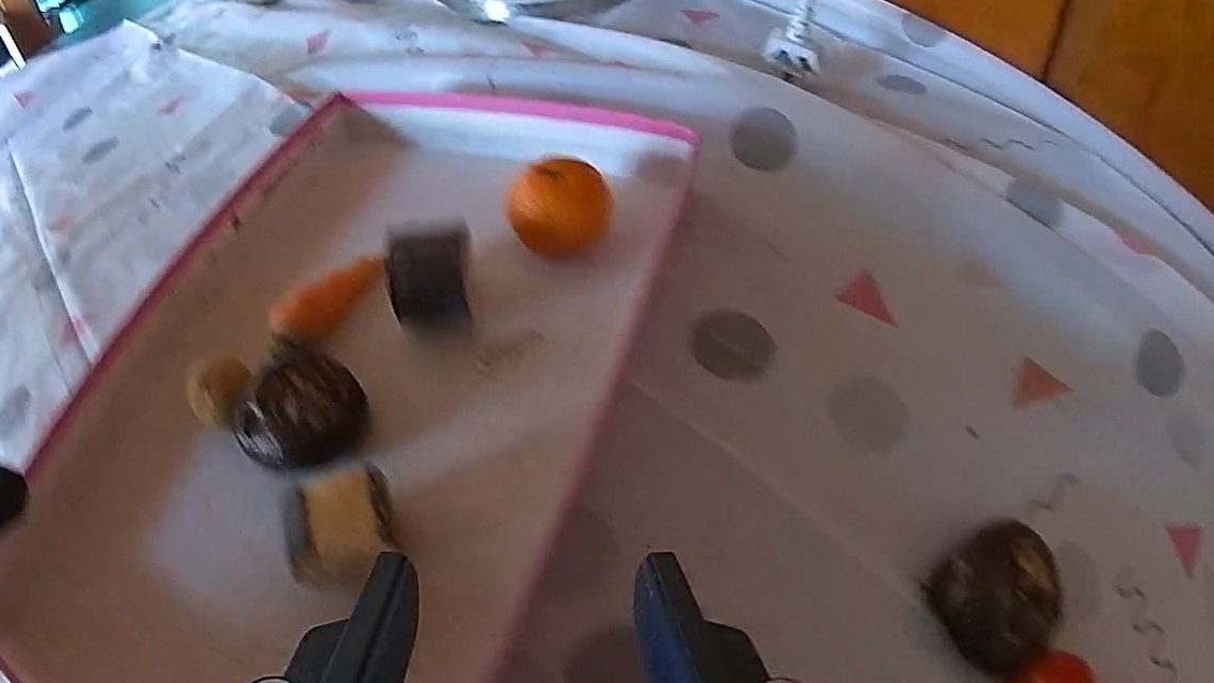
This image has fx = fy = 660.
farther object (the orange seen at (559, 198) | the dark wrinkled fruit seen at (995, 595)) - the orange
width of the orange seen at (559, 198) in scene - 39 millimetres
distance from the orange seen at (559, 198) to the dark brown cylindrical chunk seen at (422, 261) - 55 millimetres
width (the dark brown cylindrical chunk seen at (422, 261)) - 29 millimetres
